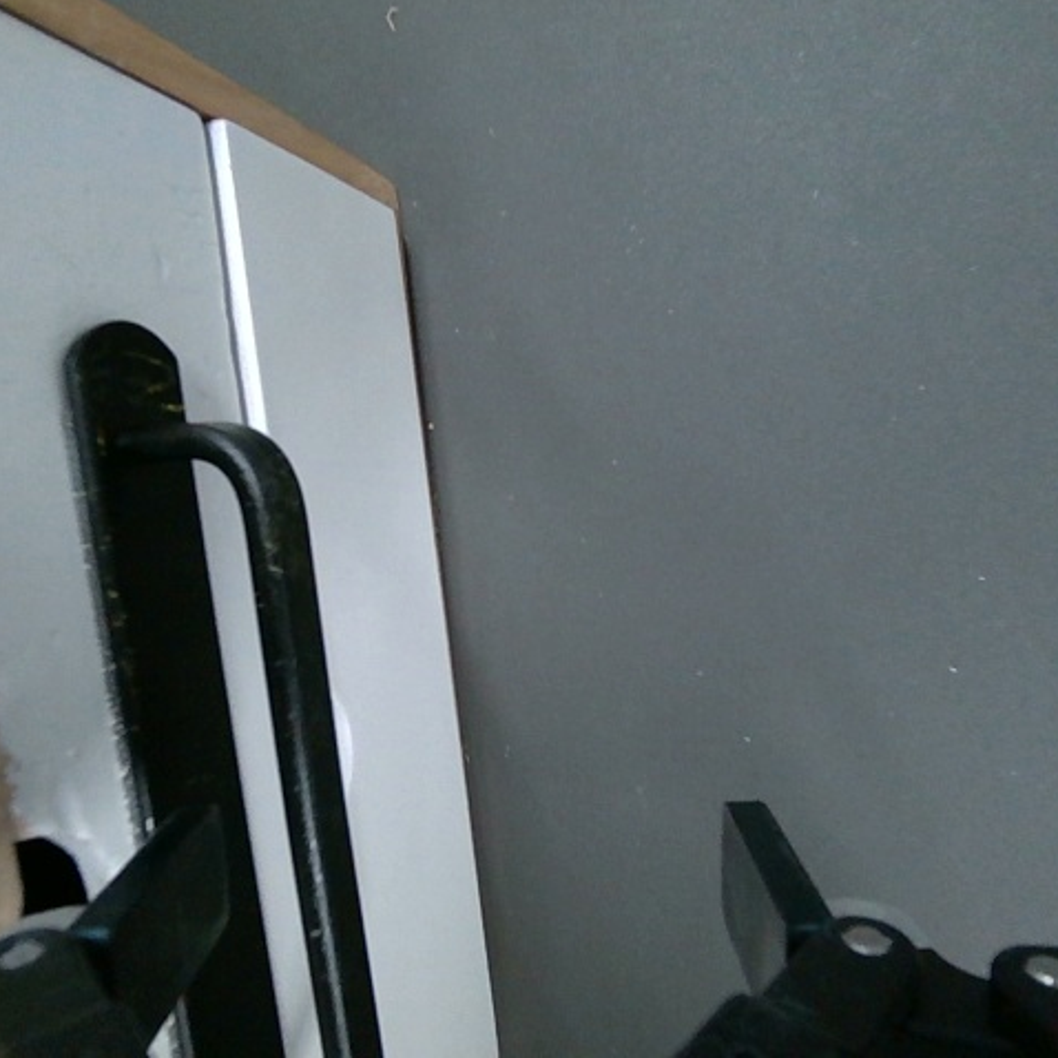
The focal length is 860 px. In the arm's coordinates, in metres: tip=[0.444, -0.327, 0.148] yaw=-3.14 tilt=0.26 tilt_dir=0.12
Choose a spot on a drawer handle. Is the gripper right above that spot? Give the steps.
Drawer handle: at (291, 729)
Spot straight below the gripper: (611, 654)
Error right in the image ≈ -0.035 m
Error up in the image ≈ 0.026 m (as if seen from straight overhead; perspective puts the point's pixel below the landing spot)
Image right, in the arm's axes = (cos(yaw), sin(yaw)) = (cos(-3.14), sin(-3.14)) = (-1.000, -0.002)
Image up, in the arm's axes = (-sin(yaw), cos(yaw)) = (0.002, -1.000)
Move = error right · image right + error up · image up = -0.035 · (-1.000, -0.002) + 0.026 · (0.002, -1.000) = (0.035, -0.026) m
Target = tip + move = (0.444, -0.327) + (0.035, -0.026) = (0.479, -0.353) m
Distance to move = √(0.035² + (-0.026)²) = 0.044 m
Lined up (within 0.02 m)? 0.044 ≥ 0.02, so no
